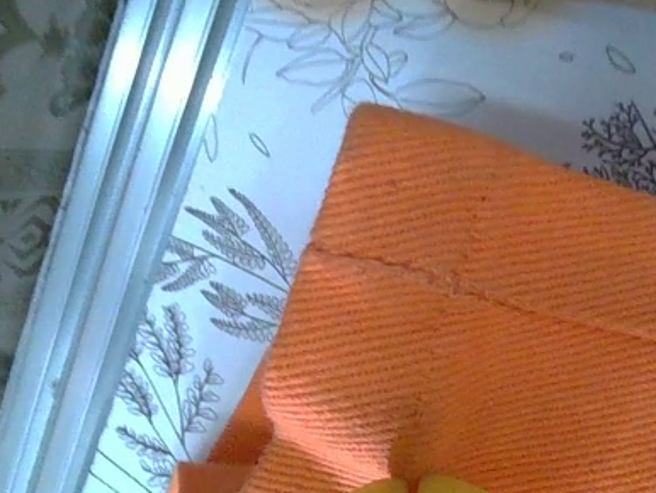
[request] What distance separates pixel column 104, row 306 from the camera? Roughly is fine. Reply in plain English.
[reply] 0.22 m, roughly.
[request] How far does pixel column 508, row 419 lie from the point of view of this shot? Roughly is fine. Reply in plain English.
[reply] 0.10 m.
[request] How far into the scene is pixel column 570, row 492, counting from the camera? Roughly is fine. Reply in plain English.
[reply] Maybe 0.10 m.
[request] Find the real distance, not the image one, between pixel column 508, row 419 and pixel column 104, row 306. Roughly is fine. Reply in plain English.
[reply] About 0.16 m apart.
